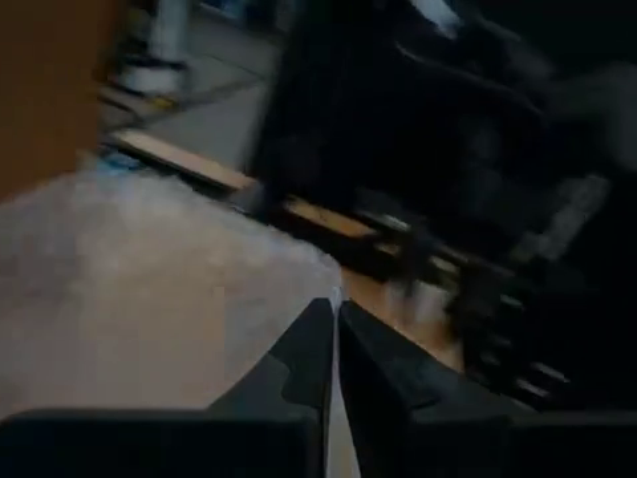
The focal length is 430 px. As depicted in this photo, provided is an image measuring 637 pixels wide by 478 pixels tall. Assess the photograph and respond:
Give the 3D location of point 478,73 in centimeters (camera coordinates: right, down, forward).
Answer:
(13.6, -14.1, 37.6)

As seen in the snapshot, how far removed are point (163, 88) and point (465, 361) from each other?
11.277ft

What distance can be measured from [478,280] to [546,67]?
19.6cm

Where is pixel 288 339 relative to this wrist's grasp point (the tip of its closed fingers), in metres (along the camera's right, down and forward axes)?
(-0.009, -0.001, -0.030)

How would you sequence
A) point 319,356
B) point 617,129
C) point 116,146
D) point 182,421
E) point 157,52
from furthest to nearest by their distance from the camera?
point 157,52 > point 116,146 > point 617,129 > point 319,356 > point 182,421

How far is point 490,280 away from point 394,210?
94 mm

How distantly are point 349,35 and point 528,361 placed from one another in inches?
23.48

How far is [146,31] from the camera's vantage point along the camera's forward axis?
10.580ft

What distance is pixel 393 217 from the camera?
36.2 cm

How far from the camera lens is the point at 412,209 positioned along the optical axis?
35.3 centimetres

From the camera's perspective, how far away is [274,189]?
0.715 m

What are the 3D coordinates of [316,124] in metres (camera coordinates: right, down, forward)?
(-0.004, -0.177, 0.665)

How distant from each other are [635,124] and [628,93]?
2.3 centimetres

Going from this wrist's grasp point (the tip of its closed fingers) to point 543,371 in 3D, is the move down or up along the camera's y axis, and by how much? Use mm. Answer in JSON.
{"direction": "down", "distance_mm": 201}

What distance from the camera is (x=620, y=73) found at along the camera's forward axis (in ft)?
1.053

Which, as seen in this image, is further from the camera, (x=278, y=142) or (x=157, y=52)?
(x=157, y=52)

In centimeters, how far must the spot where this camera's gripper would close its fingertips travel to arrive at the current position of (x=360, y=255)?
64.3

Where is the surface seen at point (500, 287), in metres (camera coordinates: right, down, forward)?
(0.147, 0.039, 0.357)

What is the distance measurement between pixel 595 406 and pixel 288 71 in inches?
28.85

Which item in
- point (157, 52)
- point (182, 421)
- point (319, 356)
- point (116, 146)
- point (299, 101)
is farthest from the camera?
point (157, 52)

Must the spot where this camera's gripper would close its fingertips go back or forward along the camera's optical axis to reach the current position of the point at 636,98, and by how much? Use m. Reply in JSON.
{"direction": "forward", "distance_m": 0.211}

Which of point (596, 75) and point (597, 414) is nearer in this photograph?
point (597, 414)

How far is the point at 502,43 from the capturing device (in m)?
0.365

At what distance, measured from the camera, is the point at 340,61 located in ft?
2.022

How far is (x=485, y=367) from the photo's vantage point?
760 mm

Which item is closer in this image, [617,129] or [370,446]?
[370,446]

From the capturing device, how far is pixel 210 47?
4227mm
